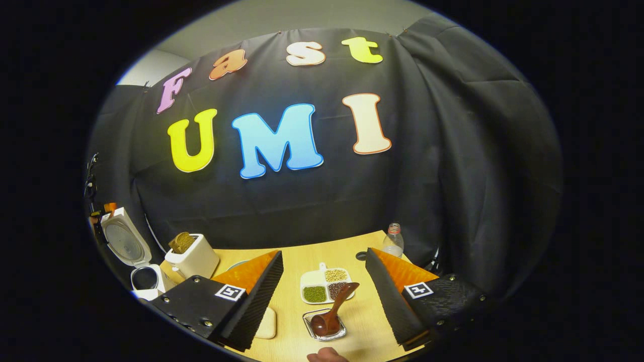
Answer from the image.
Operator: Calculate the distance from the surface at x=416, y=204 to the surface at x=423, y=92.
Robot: 62.1cm
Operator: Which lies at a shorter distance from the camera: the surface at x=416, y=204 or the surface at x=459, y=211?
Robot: the surface at x=459, y=211
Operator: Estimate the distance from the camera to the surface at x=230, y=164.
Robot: 61.5cm
